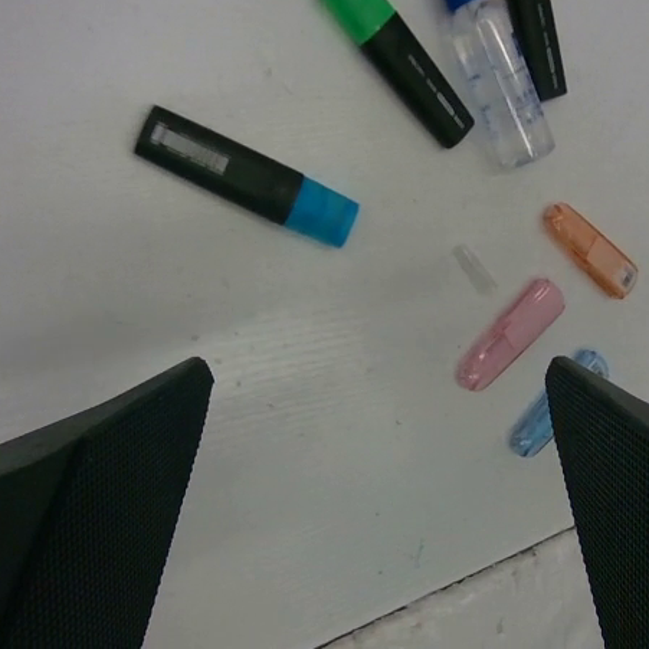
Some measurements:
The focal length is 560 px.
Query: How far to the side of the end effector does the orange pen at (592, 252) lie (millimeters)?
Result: right 131 millimeters
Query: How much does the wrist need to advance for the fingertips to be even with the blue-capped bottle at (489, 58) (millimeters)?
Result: 218 millimeters
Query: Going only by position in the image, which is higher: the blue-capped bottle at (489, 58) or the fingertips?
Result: the blue-capped bottle at (489, 58)
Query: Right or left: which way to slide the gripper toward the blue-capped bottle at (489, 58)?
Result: right
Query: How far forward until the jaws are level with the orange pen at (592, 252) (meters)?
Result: 0.184 meters
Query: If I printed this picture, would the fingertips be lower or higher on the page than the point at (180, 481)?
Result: higher
